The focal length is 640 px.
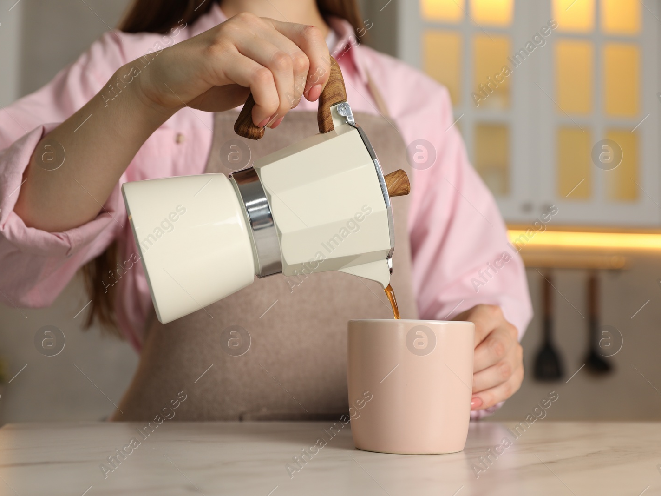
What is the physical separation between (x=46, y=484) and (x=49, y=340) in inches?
75.0

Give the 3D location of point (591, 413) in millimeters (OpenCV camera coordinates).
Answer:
(888, 561, 2188)

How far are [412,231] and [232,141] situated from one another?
32 cm

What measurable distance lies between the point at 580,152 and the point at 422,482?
166cm

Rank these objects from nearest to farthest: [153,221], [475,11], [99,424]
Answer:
[153,221]
[99,424]
[475,11]

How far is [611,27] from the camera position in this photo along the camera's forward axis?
191 centimetres

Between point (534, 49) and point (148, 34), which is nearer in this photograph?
point (148, 34)

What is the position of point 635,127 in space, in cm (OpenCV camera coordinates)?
(89, -35, 187)

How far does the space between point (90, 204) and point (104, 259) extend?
0.95ft

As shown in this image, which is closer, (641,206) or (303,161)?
(303,161)

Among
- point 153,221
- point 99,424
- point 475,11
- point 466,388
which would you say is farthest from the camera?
point 475,11

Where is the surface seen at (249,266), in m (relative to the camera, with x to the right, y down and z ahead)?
(-0.06, 0.01, 0.46)

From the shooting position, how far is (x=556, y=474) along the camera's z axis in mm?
436

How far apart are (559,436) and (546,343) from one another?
65.3 inches

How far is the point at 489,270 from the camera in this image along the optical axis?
37.5 inches

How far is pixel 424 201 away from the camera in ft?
3.26

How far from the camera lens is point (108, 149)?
0.58 m

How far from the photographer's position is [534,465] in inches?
18.2

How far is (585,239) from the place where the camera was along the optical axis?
2143mm

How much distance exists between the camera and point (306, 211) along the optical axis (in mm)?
453

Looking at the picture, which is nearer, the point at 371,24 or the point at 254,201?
the point at 254,201

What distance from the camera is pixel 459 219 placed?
983 millimetres

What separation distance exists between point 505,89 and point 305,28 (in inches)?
58.2
